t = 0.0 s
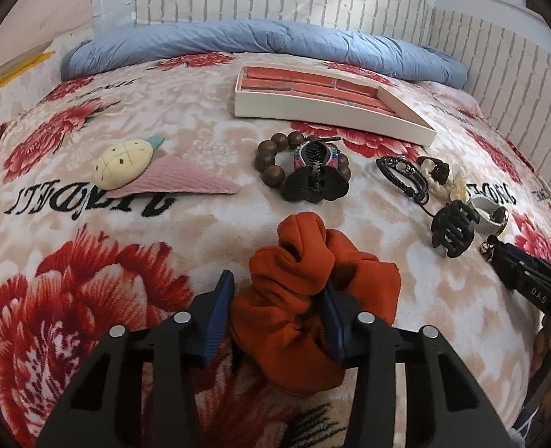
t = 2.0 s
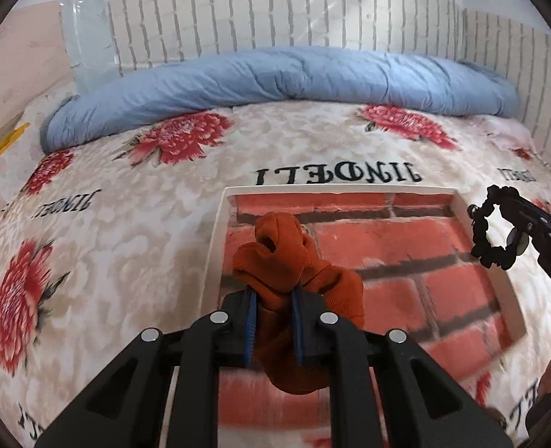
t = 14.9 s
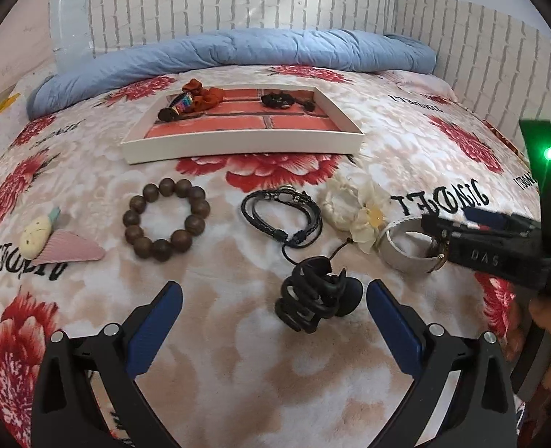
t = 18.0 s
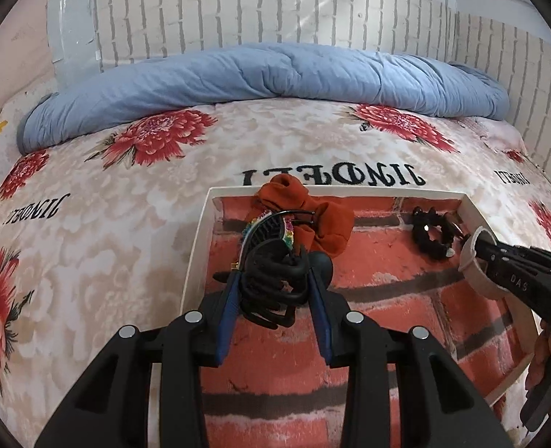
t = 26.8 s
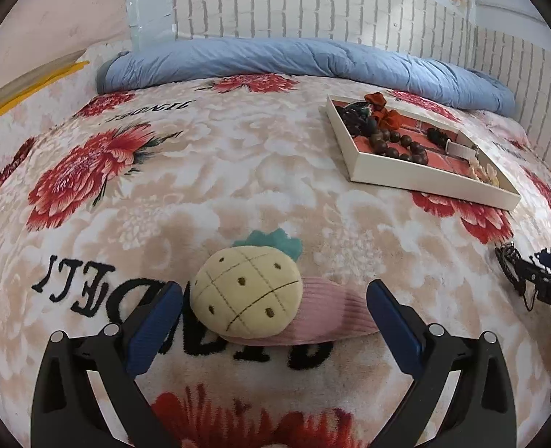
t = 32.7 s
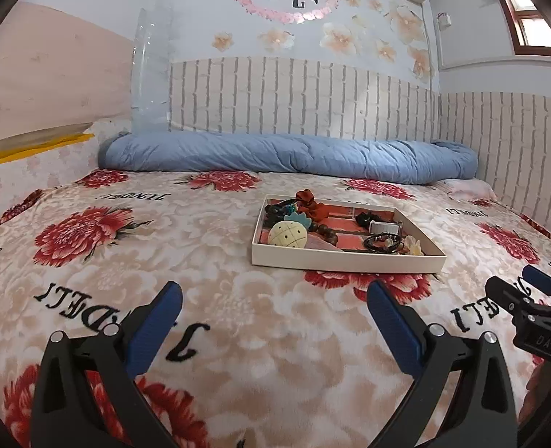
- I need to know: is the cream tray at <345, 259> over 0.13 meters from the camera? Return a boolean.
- True
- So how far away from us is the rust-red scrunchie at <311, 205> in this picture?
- 0.489 meters
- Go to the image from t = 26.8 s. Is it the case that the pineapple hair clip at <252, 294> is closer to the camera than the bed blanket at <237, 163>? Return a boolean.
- True
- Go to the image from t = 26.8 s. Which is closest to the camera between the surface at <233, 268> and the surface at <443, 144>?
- The surface at <233, 268>
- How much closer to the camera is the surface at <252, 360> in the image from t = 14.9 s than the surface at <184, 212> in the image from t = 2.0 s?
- 0.155 meters
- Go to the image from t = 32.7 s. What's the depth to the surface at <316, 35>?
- 0.994 meters
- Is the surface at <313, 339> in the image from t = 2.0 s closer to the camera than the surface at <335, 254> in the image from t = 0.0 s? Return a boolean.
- True
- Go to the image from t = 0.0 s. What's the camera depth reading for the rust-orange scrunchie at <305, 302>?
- 0.098 meters
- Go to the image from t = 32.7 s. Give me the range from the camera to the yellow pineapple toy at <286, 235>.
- 0.327 meters
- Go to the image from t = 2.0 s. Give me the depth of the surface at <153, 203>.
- 0.296 meters
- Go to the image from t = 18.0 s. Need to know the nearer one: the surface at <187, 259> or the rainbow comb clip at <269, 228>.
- The rainbow comb clip at <269, 228>
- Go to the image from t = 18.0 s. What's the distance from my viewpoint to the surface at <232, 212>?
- 0.219 meters
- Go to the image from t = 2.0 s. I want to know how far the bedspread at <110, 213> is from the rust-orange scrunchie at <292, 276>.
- 0.335 meters
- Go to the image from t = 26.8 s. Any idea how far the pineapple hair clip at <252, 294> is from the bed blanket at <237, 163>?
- 0.178 meters
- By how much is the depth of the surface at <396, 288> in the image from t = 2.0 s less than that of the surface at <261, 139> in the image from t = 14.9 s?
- 0.068 meters
